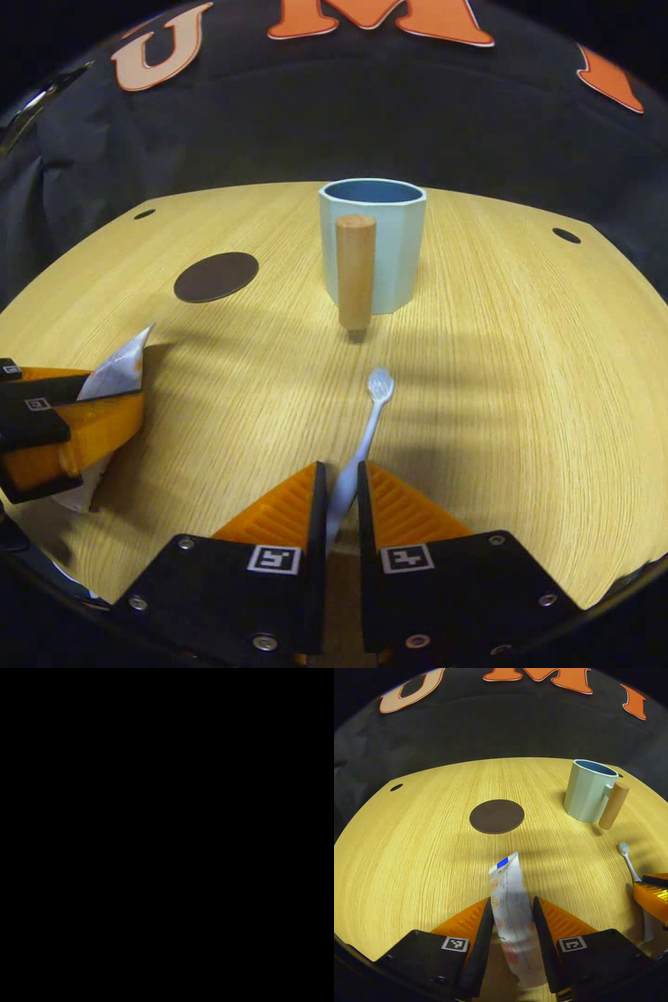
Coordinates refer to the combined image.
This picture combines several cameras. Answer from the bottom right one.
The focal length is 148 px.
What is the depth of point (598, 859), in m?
0.182
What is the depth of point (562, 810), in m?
0.254
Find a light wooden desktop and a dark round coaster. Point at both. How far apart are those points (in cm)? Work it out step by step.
Light wooden desktop: at (401, 862), depth ~ 18.1 cm
Dark round coaster: at (497, 816), depth ~ 24.1 cm
Offset across the image ~ 16.8 cm
Depth offset = 24.1 - 18.1 = 6.0 cm
Straight-line distance = sqrt(offset across the image**2 + depth offset**2) = sqrt(16.8**2 + 6.0**2) = 17.8 cm
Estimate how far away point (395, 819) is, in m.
0.254
